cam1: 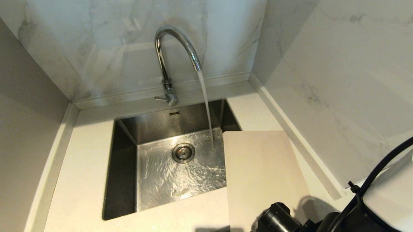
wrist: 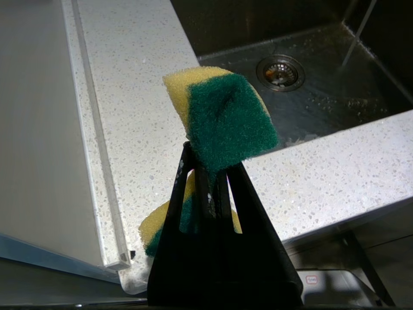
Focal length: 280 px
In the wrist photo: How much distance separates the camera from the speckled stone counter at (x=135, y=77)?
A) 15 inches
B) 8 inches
A
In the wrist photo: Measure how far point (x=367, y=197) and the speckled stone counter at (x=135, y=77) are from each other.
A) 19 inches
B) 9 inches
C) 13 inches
C
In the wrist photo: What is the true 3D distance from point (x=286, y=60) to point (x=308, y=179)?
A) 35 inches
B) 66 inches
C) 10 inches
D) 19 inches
D
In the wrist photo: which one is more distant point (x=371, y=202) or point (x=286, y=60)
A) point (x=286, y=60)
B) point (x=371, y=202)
A
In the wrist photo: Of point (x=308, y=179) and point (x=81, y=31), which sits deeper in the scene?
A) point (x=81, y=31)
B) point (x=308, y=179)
A
